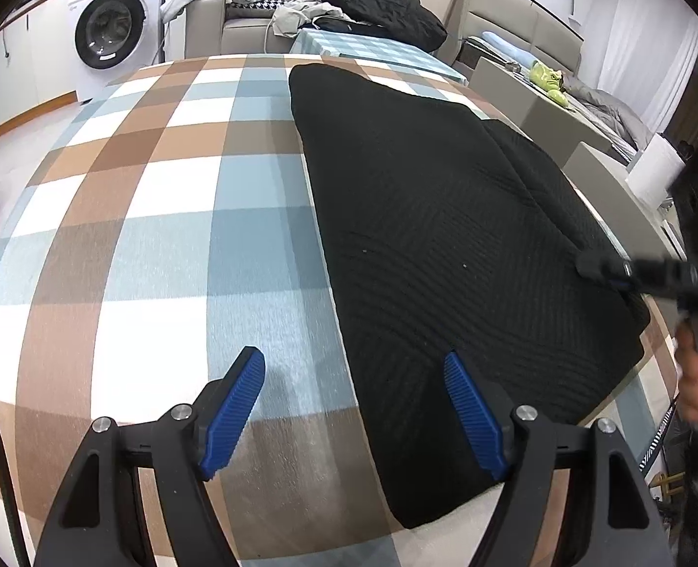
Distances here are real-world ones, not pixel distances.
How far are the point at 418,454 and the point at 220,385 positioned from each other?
0.092 metres

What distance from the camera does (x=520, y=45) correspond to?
1892 millimetres

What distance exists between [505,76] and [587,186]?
26.94 inches

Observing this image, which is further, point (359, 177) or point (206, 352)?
point (359, 177)

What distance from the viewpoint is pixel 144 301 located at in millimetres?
148

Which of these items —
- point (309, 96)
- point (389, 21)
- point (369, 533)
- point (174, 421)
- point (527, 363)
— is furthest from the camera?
point (389, 21)

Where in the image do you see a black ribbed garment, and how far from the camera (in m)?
(439, 238), 0.182 m

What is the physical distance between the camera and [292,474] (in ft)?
0.390

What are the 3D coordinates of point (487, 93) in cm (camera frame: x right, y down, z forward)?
(53.8, -73.2, 90.2)

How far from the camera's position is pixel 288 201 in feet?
0.707

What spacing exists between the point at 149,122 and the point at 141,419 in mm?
311

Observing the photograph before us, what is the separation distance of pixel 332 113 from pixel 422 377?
9.08 inches

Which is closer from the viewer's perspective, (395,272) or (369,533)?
(369,533)

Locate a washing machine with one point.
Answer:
(109, 28)

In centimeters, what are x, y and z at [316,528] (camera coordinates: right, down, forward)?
(-1.5, 11.4, 10.5)

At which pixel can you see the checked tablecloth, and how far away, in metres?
(156,238), 0.173 metres

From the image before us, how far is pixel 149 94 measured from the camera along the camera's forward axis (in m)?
0.293

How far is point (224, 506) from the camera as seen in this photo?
0.102m

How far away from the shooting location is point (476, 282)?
0.175 metres

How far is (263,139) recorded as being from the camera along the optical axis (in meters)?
0.257
